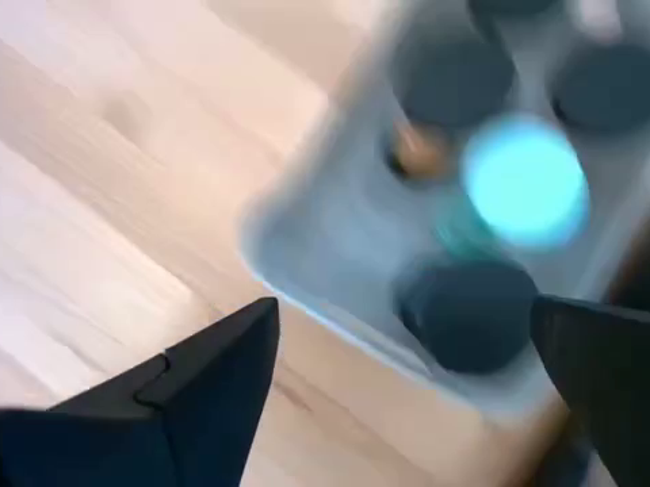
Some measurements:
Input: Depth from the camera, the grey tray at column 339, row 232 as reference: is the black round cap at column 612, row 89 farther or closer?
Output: Closer
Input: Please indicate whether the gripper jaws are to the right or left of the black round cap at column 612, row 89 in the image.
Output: Left
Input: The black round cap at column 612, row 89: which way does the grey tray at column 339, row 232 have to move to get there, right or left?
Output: Right
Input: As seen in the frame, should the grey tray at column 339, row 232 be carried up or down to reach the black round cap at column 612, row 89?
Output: Up
